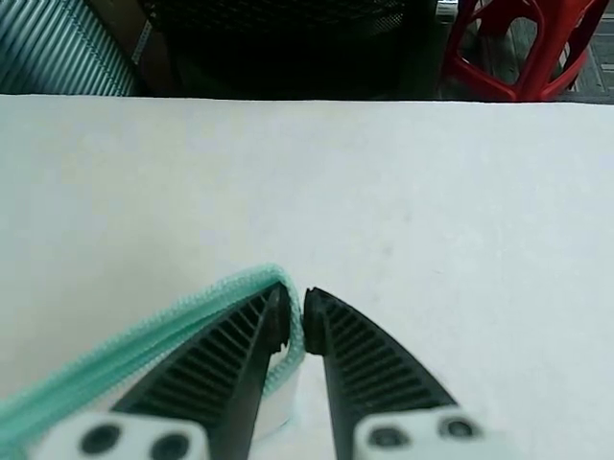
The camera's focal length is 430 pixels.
Distance of the surface at column 550, row 348 from the lens? In cm, please. Answer in JSON. -> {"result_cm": 31.1}
Is the gap between the camera and the surface at column 403, row 286 smaller than 50 cm? Answer in JSON. -> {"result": true}
Depth of the surface at column 99, row 15 from the viewer? In cm, please. Answer in JSON. -> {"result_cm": 103.8}
Work out whether the surface at column 484, row 312 or the surface at column 574, row 78 is the more distant one. Answer in JSON. -> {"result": "surface at column 574, row 78"}
Say whether the surface at column 402, row 254 is located less than 90 cm from the camera that shot this. Answer in JSON. -> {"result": true}
what is distance of the surface at column 140, row 73 to the camera
In cm, please. Answer in JSON. -> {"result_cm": 118.1}
